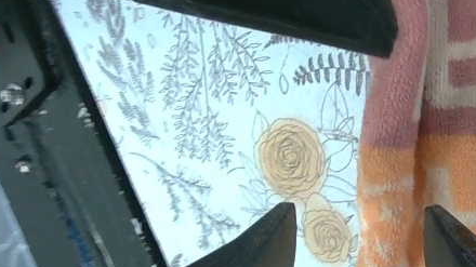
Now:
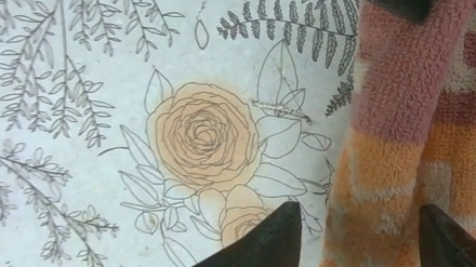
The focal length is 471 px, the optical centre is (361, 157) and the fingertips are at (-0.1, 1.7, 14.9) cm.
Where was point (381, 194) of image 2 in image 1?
[377, 189]
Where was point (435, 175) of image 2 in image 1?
[437, 178]
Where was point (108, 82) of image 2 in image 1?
[231, 122]
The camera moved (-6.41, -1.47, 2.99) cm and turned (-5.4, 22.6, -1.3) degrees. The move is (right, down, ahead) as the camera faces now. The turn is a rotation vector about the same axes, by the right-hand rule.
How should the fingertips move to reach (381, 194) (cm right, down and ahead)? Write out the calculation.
Same point in image 1: (377, 189)
Lens distortion: small
Without the rotation = (377, 189) rotated by (5.4, -22.6, 1.3) degrees = (183, 143)
Disparity in x = 183 − 381 = -198 px
Pixels from centre = 183 − 361 = -178 px
Depth = (focal length × move right − pixels from centre × move ahead) / disparity = (471 × (-6.41) − (-178) × 2.99) / (-198) = (-3019.11 − (-532.22)) / (-198) = -2486.89 / (-198) = 12.6 cm
Right of the camera = (x − centre x) × depth / focal length = (381 − 361) × 12.6 / 471 = 0.5 cm
Down from the camera = (y − centre y) × depth / focal length = (194 − 157) × 12.6 / 471 = 1.0 cm
From the fingertips = (right, down, depth) − fingertips = (0.5, 1.0, 12.6) − (-0.1, 1.7, 14.9) = (0.6, -0.7, -2.3) cm
Between the fingers? no
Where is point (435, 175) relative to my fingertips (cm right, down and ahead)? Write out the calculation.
Same point in image 1: (437, 178)
Lens distortion: small
Without the rotation = (437, 178) rotated by (5.4, -22.6, 1.3) degrees = (248, 133)
Disparity in x = 248 − 435 = -187 px
Pixels from centre = 248 − 361 = -113 px
Depth = (focal length × move right − pixels from centre × move ahead) / disparity = (471 × (-6.41) − (-113) × 2.99) / (-187) = (-3019.11 − (-337.87)) / (-187) = -2681.24 / (-187) = 14.3 cm
Right of the camera = (x − centre x) × depth / focal length = (435 − 361) × 14.3 / 471 = 2.2 cm
Down from the camera = (y − centre y) × depth / focal length = (175 − 157) × 14.3 / 471 = 0.5 cm
From the fingertips = (right, down, depth) − fingertips = (2.2, 0.5, 14.3) − (-0.1, 1.7, 14.9) = (2.3, -1.2, -0.6) cm
Between the fingers? maybe
